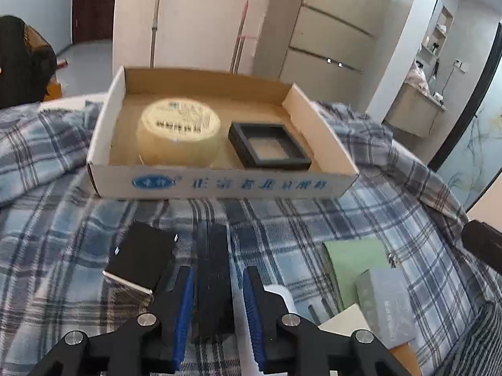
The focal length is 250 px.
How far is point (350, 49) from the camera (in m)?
0.977
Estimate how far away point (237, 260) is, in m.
0.173
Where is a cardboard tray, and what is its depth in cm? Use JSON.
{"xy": [218, 184], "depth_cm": 18.7}
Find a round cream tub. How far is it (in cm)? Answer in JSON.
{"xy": [178, 132], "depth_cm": 17.4}
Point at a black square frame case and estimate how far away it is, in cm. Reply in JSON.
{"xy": [268, 145], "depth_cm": 25.9}
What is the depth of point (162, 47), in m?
1.255
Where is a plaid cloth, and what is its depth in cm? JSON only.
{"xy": [19, 259], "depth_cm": 13.4}
